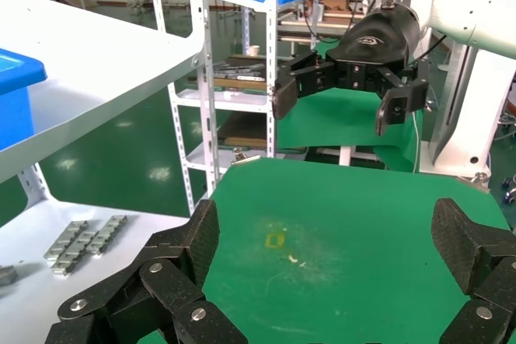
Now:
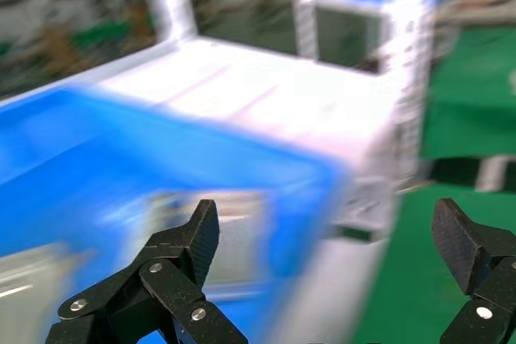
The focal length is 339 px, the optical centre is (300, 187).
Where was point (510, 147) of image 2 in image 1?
[353, 138]
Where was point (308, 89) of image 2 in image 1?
[102, 43]
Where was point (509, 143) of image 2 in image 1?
[352, 135]
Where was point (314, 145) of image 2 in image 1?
[82, 88]
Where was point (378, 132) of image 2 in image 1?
[156, 78]
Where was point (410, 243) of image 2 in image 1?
[227, 209]
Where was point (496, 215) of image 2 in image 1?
[313, 181]
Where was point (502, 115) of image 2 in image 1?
[345, 108]
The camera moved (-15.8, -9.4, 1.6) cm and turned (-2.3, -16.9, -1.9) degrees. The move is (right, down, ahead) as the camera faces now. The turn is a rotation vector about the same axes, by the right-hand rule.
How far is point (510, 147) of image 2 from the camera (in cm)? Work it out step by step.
Match in image 1: (353, 138)
Lens distortion: small
Corrected for the turn = (353, 138) rotated by (2.3, 16.9, 1.9) degrees = (467, 122)
Shift in x = 467 − 510 = -43 px
Pixels from centre = 467 − 300 = 167 px
Depth = (focal length × move right − pixels from centre × move ahead) ÷ shift = (339 × (-15.8) − 167 × 1.6) ÷ (-43) = (-5356.2 − 267.2) ÷ (-43) = -5623.4 ÷ (-43) = 130.8 cm
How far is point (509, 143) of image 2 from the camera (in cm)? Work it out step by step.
Match in image 1: (352, 135)
Lens distortion: small
Corrected for the turn = (352, 135) rotated by (2.3, 16.9, 1.9) degrees = (466, 119)
Shift in x = 466 − 509 = -43 px
Pixels from centre = 466 − 300 = 166 px
Depth = (focal length × move right − pixels from centre × move ahead) ÷ shift = (339 × (-15.8) − 166 × 1.6) ÷ (-43) = (-5356.2 − 265.6) ÷ (-43) = -5621.8 ÷ (-43) = 130.7 cm
